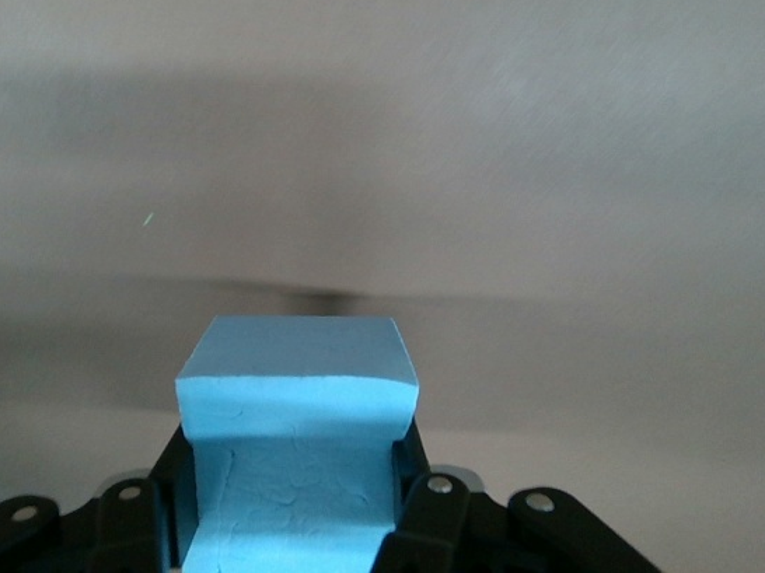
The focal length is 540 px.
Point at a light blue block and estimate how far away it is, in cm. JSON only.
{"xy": [297, 404], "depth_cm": 13.2}
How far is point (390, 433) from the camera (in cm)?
13.3
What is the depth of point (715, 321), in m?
0.22
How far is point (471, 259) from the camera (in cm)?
21.6
